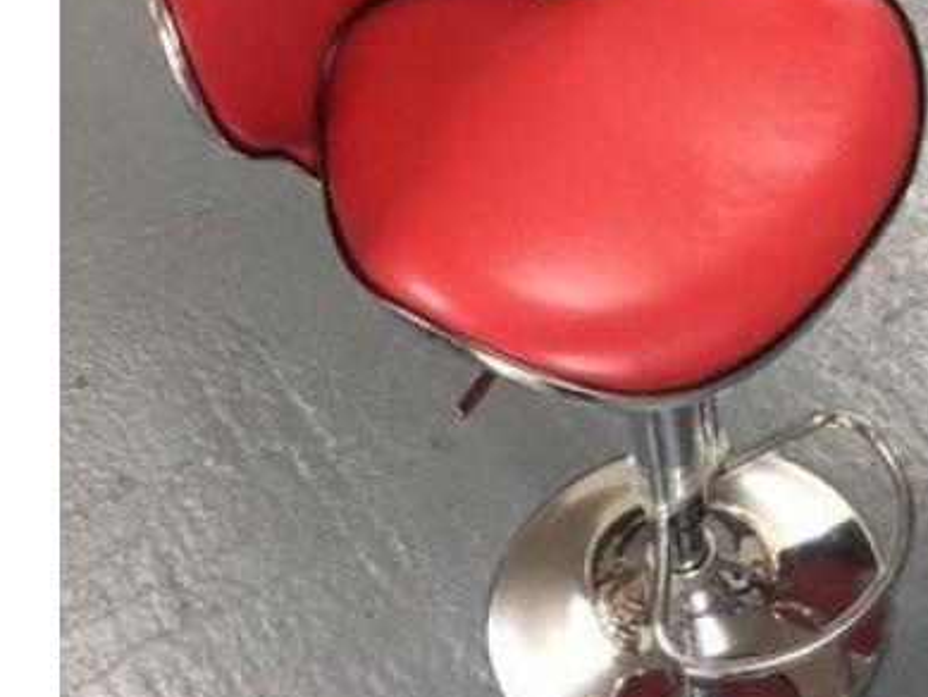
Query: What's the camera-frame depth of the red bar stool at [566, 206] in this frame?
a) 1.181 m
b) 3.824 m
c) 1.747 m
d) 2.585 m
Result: c
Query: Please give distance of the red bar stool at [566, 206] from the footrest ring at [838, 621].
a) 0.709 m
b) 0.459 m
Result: b
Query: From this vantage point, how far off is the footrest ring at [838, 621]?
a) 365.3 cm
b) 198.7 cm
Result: b
